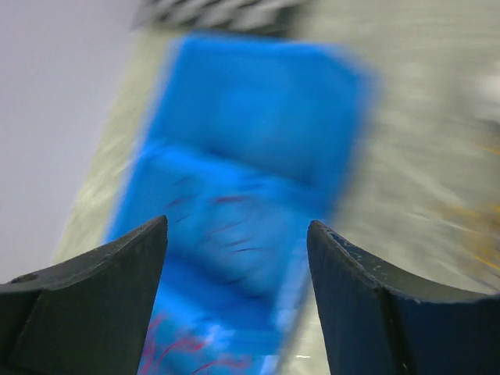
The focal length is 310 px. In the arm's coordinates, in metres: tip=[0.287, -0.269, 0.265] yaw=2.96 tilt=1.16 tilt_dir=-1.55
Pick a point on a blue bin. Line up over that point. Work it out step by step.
Blue bin: at (242, 183)
Going straight down, the gripper lands at: (334, 248)
Gap right in the picture ≈ -0.067 m
Gap up in the picture ≈ 0.061 m
Picture right, in the arm's axes = (cos(yaw), sin(yaw)) = (cos(2.96), sin(2.96)) = (-0.984, 0.181)
Picture up, in the arm's axes = (-sin(yaw), cos(yaw)) = (-0.181, -0.984)
Move = gap right × picture right + gap up × picture up = -0.067 × (-0.984, 0.181) + 0.061 × (-0.181, -0.984) = (0.055, -0.072) m
Goal = tip + move = (0.287, -0.269) + (0.055, -0.072) = (0.342, -0.341) m
Length of the move = √(0.055² + (-0.072)²) = 0.091 m
Already lined up (within 0.02 m)? 0.091 ≥ 0.02, so no
